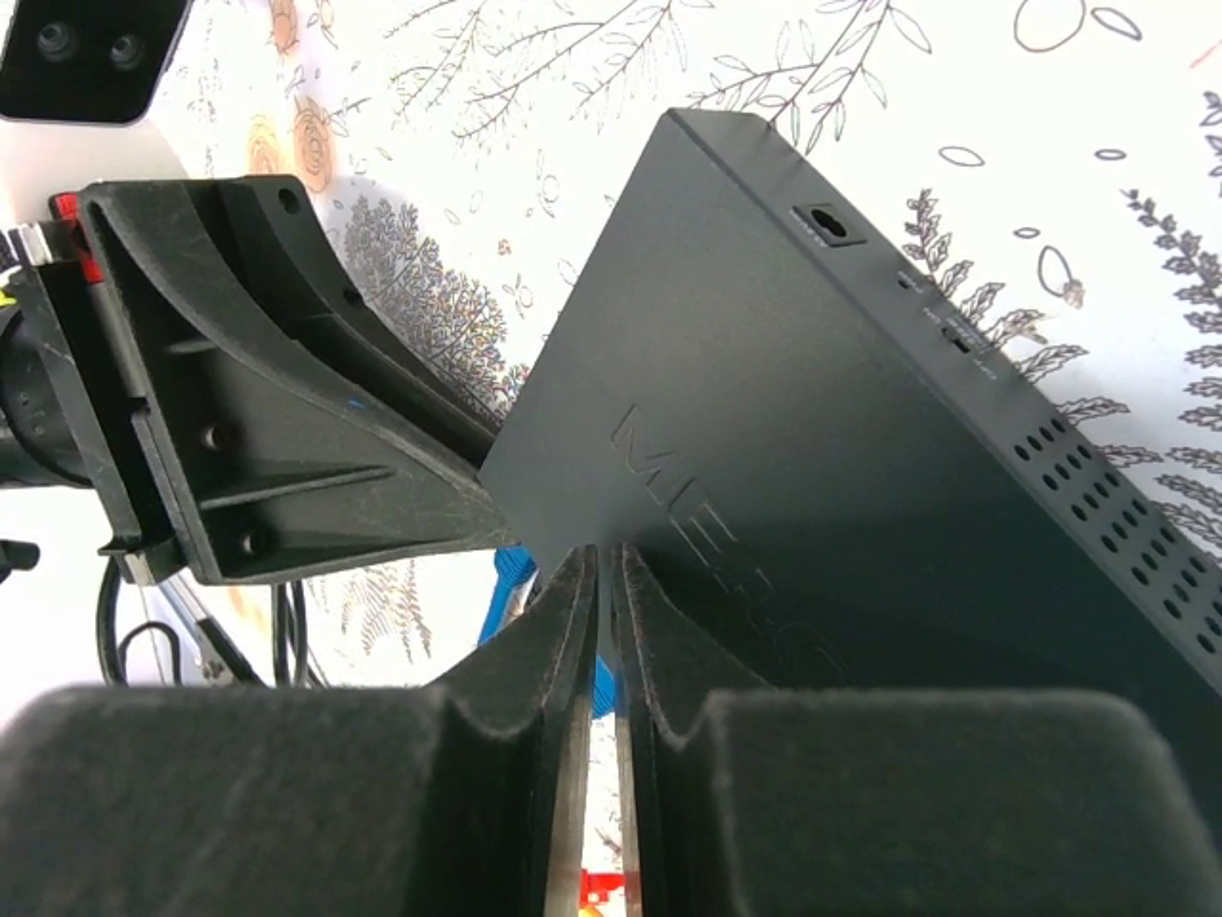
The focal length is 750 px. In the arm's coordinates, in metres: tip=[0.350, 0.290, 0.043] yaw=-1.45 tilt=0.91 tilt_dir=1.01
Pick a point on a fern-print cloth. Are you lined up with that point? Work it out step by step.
Fern-print cloth: pixel (1028, 144)
Spot straight below the gripper: (616, 558)
Offset right in the picture: about 0.057 m
Offset up in the picture: about 0.076 m
Picture right, in the arm's axes = (cos(yaw), sin(yaw)) = (cos(-1.45), sin(-1.45)) = (0.121, -0.993)
Picture up, in the arm's axes = (-sin(yaw), cos(yaw)) = (0.993, 0.121)
Move = offset right * picture right + offset up * picture up = 0.057 * (0.121, -0.993) + 0.076 * (0.993, 0.121) = (0.082, -0.047) m
Goal = tip + move = (0.350, 0.290) + (0.082, -0.047) = (0.432, 0.243) m
Length of the move = sqrt(0.082^2 + (-0.047)^2) = 0.095 m
Lined up (within 0.02 m)? 0.095 >= 0.02, so no
